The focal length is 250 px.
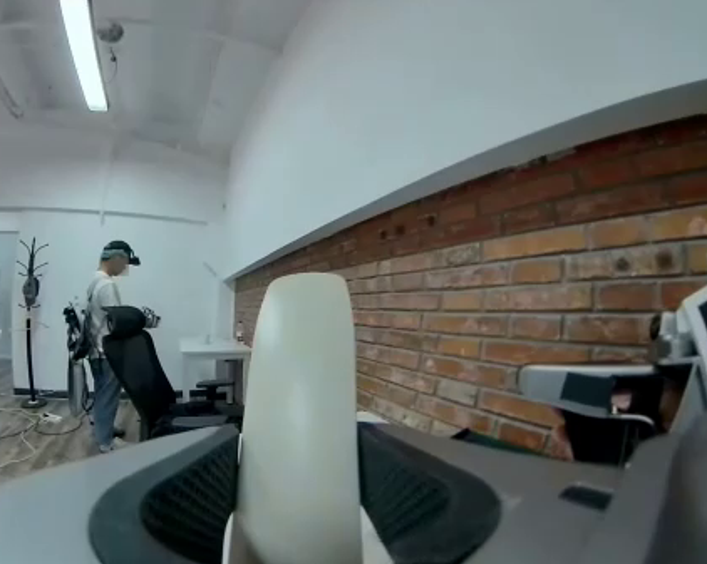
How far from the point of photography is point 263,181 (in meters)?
1.592

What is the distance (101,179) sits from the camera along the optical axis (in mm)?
1893

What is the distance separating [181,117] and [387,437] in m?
3.374

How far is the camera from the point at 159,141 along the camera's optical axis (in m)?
2.332

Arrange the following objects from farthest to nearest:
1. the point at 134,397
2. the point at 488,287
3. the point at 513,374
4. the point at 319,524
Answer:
the point at 134,397 → the point at 488,287 → the point at 513,374 → the point at 319,524

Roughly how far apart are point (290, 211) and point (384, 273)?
23.91 inches

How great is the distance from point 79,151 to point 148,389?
307.0 centimetres

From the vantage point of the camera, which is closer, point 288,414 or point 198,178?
point 288,414

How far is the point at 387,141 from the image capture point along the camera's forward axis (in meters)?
0.698

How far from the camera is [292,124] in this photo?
50.61 inches

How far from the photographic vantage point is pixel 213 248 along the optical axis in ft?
8.873

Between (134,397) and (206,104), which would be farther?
(206,104)

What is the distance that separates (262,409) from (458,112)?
0.674 metres

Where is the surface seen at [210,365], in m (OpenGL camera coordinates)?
(-1.592, -0.951, -2.456)

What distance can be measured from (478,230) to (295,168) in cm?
92.4

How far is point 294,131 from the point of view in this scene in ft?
4.116

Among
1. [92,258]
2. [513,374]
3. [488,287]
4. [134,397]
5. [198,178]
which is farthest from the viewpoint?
[198,178]

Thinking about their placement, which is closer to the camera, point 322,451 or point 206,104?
point 322,451

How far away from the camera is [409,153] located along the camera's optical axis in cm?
63.6

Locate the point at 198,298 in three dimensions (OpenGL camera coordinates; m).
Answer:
(-1.758, -0.176, -2.537)

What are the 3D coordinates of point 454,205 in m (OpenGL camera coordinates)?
(0.280, 0.210, -0.688)

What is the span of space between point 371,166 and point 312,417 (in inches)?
30.70

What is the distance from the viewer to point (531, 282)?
0.522 meters
